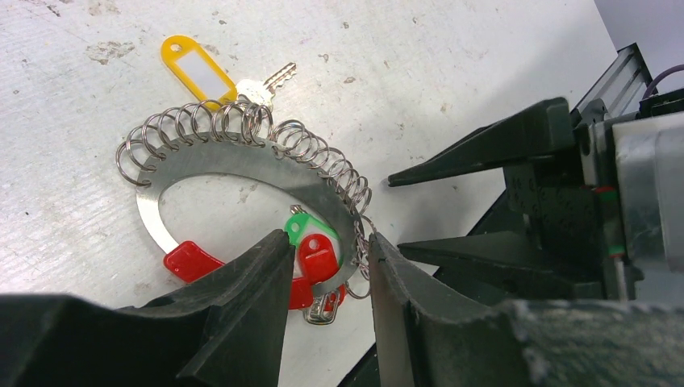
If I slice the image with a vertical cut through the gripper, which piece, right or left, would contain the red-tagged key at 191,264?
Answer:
left
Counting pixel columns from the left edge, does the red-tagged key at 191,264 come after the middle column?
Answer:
no
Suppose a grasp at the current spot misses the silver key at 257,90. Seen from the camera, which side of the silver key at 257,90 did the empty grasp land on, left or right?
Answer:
right
